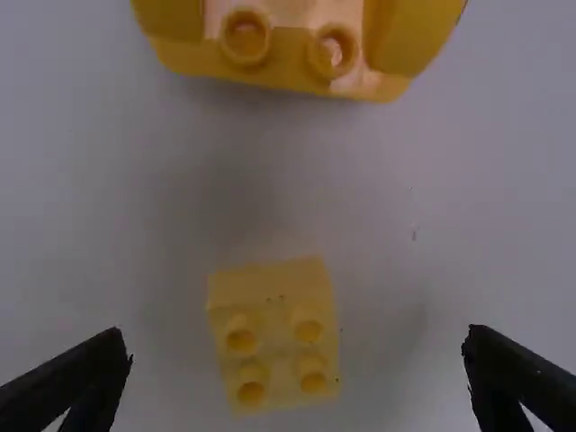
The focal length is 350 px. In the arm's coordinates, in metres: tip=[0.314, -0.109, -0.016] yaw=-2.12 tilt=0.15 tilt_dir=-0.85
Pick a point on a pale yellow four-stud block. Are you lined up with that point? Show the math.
Pale yellow four-stud block: pixel (275, 338)
Where the gripper would land: (297, 346)
Error right in the picture: about -0.006 m
Error up in the picture: about 0.007 m
Picture right, in the arm's axes = (cos(yaw), sin(yaw)) = (cos(-2.12), sin(-2.12)) = (-0.522, -0.853)
Picture up, in the arm's axes = (-sin(yaw), cos(yaw)) = (0.853, -0.522)
Move = error right * picture right + error up * picture up = -0.006 * (-0.522, -0.853) + 0.007 * (0.853, -0.522) = (0.009, 0.001) m
Target = tip + move = (0.314, -0.109) + (0.009, 0.001) = (0.323, -0.108) m
Distance to move = sqrt(0.009^2 + 0.001^2) = 0.009 m
Lined up (within 0.02 m)? 0.009 < 0.02, so yes
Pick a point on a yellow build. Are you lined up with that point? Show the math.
Yellow build: pixel (306, 58)
Where the gripper would land: (297, 346)
Error right in the picture: about 0.002 m
Error up in the picture: about 0.071 m
Picture right, in the arm's axes = (cos(yaw), sin(yaw)) = (cos(-2.12), sin(-2.12)) = (-0.522, -0.853)
Picture up, in the arm's axes = (-sin(yaw), cos(yaw)) = (0.853, -0.522)
Move = error right * picture right + error up * picture up = 0.002 * (-0.522, -0.853) + 0.071 * (0.853, -0.522) = (0.060, -0.039) m
Target = tip + move = (0.314, -0.109) + (0.060, -0.039) = (0.374, -0.148) m
Distance to move = sqrt(0.060^2 + (-0.039)^2) = 0.072 m
Lined up (within 0.02 m)? 0.072 >= 0.02, so no
